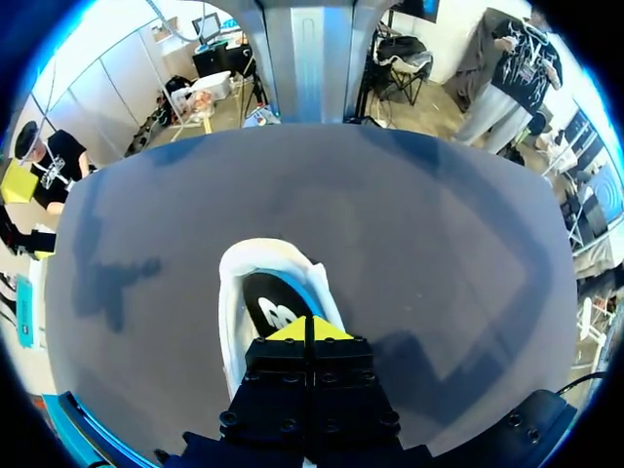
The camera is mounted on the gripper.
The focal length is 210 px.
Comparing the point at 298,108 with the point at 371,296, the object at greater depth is the point at 298,108.
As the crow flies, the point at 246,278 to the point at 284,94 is 640 millimetres.
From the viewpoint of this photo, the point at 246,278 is 117 millimetres away.
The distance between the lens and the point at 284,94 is 534 millimetres.
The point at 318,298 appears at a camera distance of 116 millimetres.
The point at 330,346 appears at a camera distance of 82 millimetres.
